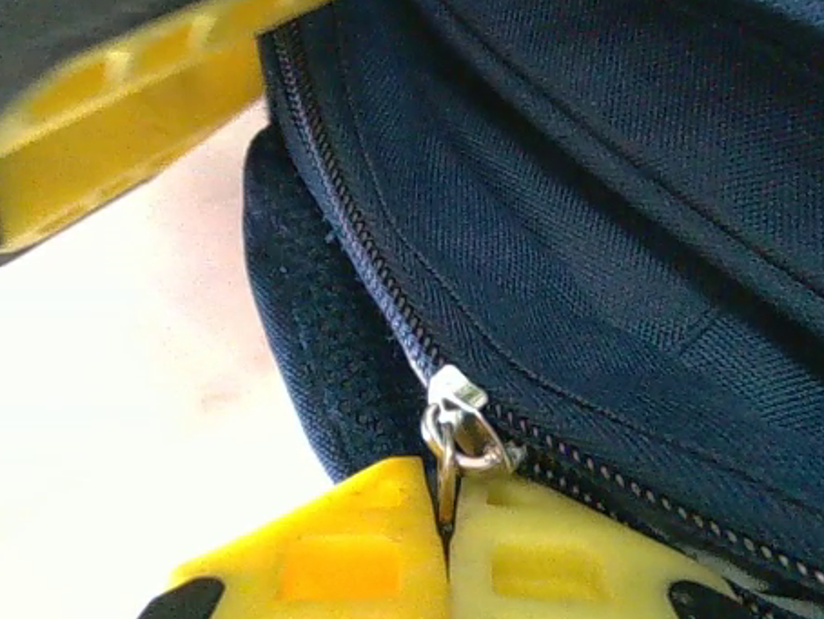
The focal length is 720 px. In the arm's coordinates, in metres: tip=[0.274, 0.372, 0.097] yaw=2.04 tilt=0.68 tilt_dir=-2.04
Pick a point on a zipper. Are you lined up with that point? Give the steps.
Zipper: at (558, 463)
Spot straight below the gripper: (594, 410)
Offset right in the image ≈ 0.014 m, after correcting for the viewing angle (in raw pixels, the point is left of the landing spot)
Offset up in the image ≈ 0.005 m, after correcting for the viewing angle (in raw pixels, the point is below the landing spot)
Image right, in the arm's axes = (cos(yaw), sin(yaw)) = (cos(2.04), sin(2.04)) = (-0.452, 0.892)
Image up, in the arm's axes = (-sin(yaw), cos(yaw)) = (-0.892, -0.452)
Move = offset right × image right + offset up × image up = 0.014 × (-0.452, 0.892) + 0.005 × (-0.892, -0.452) = (-0.011, 0.010) m
Target = tip + move = (0.274, 0.372) + (-0.011, 0.010) = (0.263, 0.382) m
Distance to move = √((-0.011)² + 0.010²) = 0.015 m
Lined up (within 0.02 m)? 0.015 < 0.02, so yes
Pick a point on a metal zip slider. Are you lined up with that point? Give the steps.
Metal zip slider: at (465, 445)
Spot straight below the gripper: (594, 410)
Offset right in the image ≈ 0.004 m
Offset up in the image ≈ 0.008 m, after correcting for the viewing angle (in raw pixels, the point is below the landing spot)
Image right, in the arm's axes = (cos(yaw), sin(yaw)) = (cos(2.04), sin(2.04)) = (-0.452, 0.892)
Image up, in the arm's axes = (-sin(yaw), cos(yaw)) = (-0.892, -0.452)
Move = offset right × image right + offset up × image up = 0.004 × (-0.452, 0.892) + 0.008 × (-0.892, -0.452) = (-0.009, 0.000) m
Target = tip + move = (0.274, 0.372) + (-0.009, 0.000) = (0.265, 0.372) m
Distance to move = √((-0.009)² + 0.000²) = 0.009 m
Lined up (within 0.02 m)? 0.009 < 0.02, so yes
